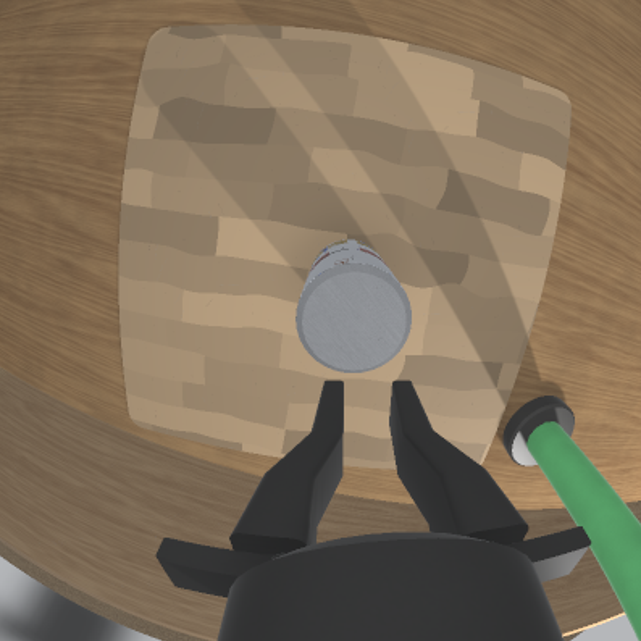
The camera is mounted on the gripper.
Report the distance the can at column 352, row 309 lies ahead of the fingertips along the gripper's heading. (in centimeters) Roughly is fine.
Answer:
8 centimeters.
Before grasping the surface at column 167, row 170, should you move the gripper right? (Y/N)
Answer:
N.
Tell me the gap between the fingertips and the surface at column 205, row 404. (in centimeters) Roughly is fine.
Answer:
29 centimeters.
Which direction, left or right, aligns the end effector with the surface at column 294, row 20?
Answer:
Left.
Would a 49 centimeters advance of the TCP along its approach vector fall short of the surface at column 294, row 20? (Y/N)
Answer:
N.
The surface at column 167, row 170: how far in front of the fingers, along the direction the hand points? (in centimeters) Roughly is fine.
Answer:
20 centimeters.
